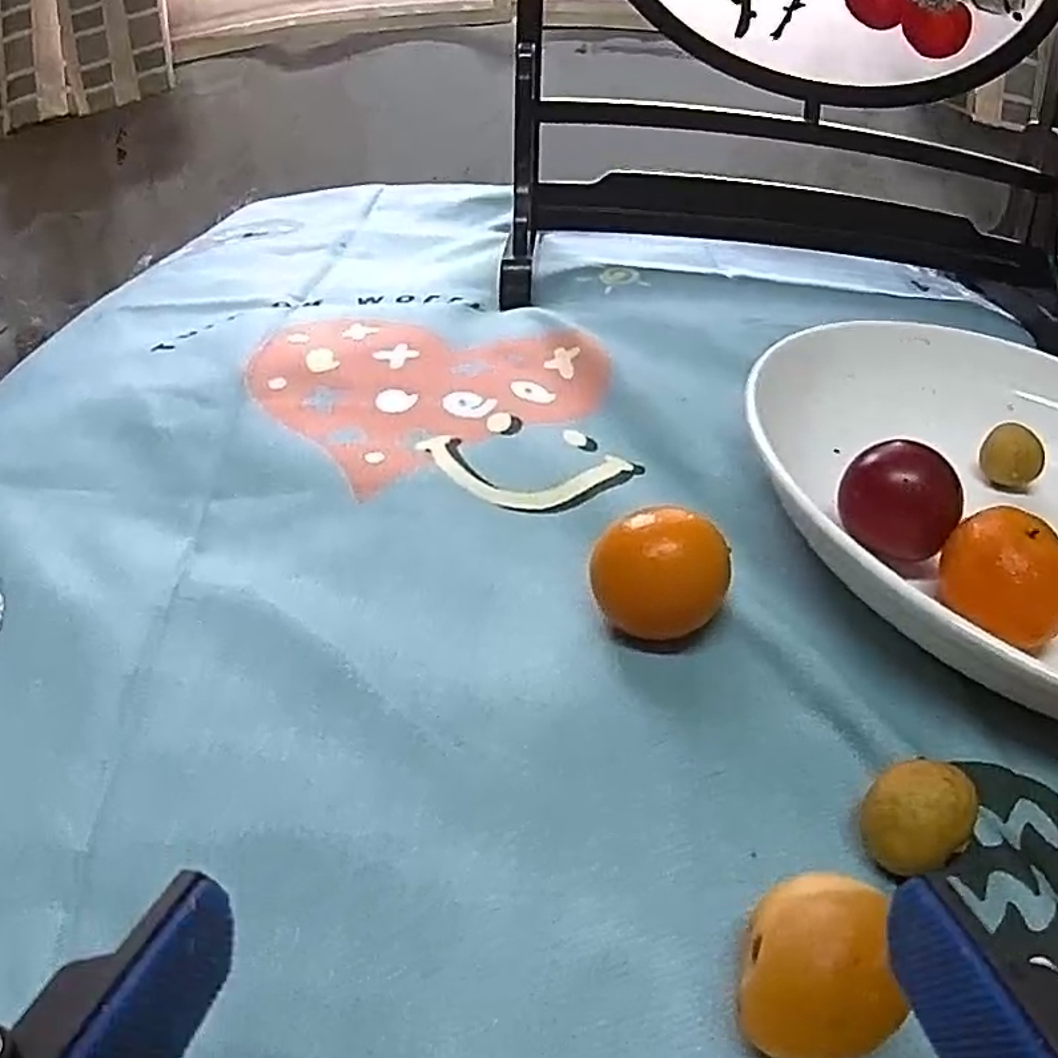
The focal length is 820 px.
In camera coordinates, the yellow-orange fruit has a depth of 0.131 metres.
Width-wise, the lone orange comes in at 0.039 metres.
